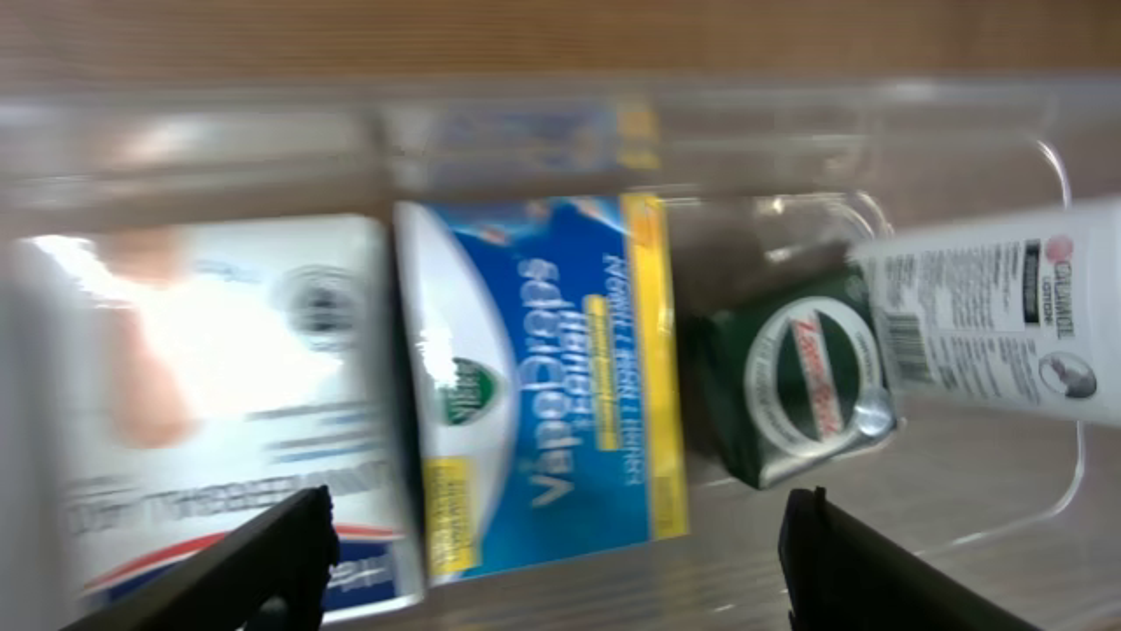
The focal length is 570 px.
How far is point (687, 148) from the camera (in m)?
0.217
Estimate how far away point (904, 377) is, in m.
0.204
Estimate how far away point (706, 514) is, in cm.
22.0
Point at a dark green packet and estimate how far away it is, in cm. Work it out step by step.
Pixel: (783, 351)
Endpoints: (707, 411), (877, 350)
Span in the image = √((877 − 707)² + (411 − 350)²) = 181 px
Physical span ≈ 6.4 cm
Distance from the camera = focal length × physical span / span in the image = 570 × 6.4 / 181 = 20.2 cm
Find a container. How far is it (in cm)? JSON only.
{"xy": [987, 488], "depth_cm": 25.7}
